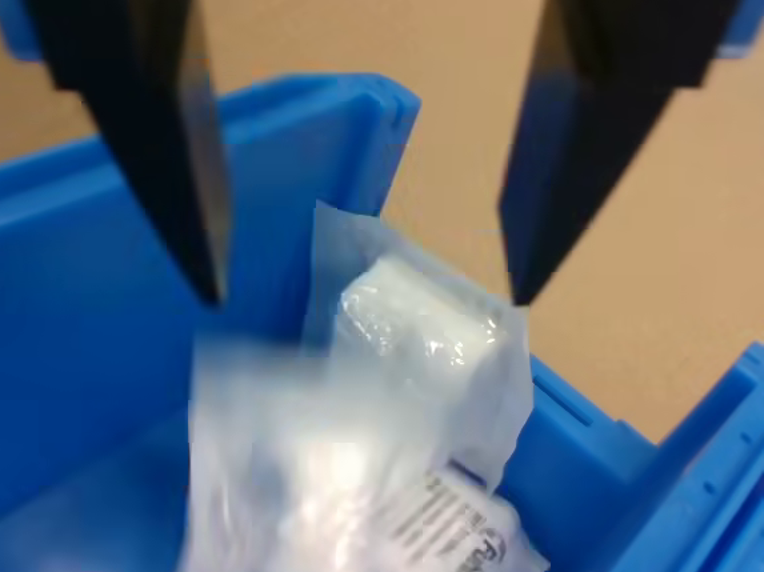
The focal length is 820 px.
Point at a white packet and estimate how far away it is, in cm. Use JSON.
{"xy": [448, 343], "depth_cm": 24.2}
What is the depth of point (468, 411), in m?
0.25
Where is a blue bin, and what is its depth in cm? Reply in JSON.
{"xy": [58, 319], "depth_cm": 22.3}
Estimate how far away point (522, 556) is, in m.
0.27
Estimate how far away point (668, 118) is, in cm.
41.6
